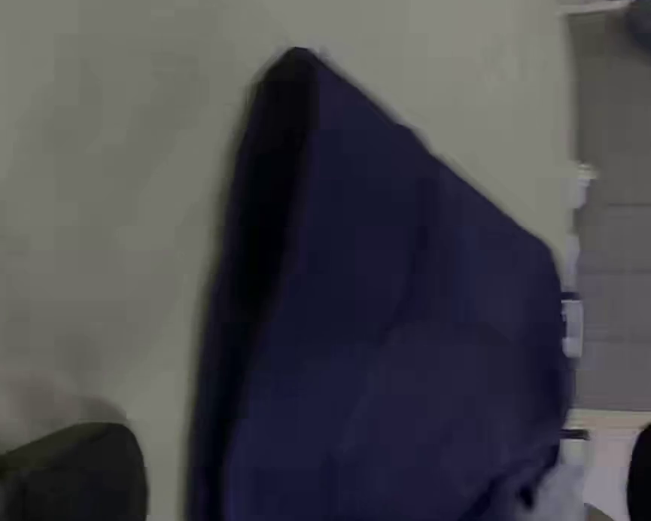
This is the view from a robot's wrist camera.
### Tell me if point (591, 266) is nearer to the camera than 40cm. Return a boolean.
False

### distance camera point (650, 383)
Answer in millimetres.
~748mm

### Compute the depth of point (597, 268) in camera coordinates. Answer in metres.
~0.868m

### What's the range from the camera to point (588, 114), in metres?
~0.941m

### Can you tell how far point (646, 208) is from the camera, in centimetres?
~81.4cm

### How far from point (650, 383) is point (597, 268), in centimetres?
~30.4cm

